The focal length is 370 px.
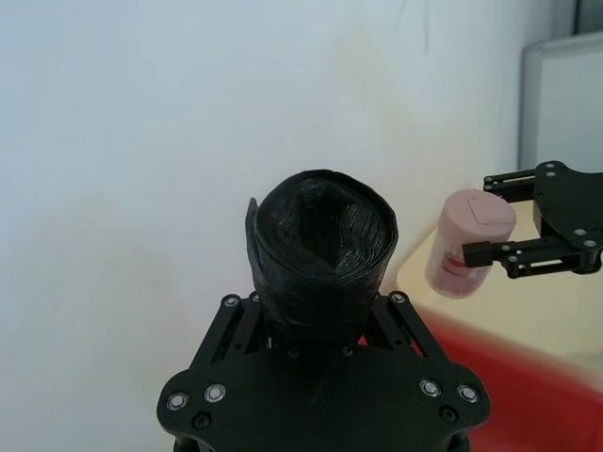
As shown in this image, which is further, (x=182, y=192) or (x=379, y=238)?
(x=182, y=192)

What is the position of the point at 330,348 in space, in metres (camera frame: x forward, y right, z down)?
(0.115, 0.009, 0.038)

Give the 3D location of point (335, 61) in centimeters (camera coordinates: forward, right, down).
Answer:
(34.0, 3.3, -15.2)

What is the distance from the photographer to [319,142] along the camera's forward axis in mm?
342

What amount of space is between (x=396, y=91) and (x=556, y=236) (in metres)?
0.26

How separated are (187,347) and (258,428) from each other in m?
0.19

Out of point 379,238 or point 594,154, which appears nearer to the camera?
point 379,238

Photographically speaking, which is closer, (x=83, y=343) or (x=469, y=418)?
(x=469, y=418)

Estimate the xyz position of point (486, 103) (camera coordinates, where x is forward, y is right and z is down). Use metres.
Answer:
(0.677, 0.342, -0.228)

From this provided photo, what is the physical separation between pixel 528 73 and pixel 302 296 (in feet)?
3.16

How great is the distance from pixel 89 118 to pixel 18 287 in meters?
0.09

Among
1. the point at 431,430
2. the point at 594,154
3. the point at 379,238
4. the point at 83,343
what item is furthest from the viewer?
the point at 594,154

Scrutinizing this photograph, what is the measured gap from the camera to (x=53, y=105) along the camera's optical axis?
18.2 cm

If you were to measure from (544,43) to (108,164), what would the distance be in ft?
3.15

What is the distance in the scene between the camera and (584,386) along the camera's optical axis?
0.967 ft

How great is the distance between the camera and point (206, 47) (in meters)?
0.24

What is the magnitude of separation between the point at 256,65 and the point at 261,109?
3.2 centimetres

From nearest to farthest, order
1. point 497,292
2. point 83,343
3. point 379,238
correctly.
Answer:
point 379,238, point 83,343, point 497,292

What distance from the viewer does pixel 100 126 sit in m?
0.20

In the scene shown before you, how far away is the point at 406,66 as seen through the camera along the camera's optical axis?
0.44 meters

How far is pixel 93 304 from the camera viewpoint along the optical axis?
209 mm

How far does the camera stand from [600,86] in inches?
30.38

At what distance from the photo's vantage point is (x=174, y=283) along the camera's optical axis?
24.8cm
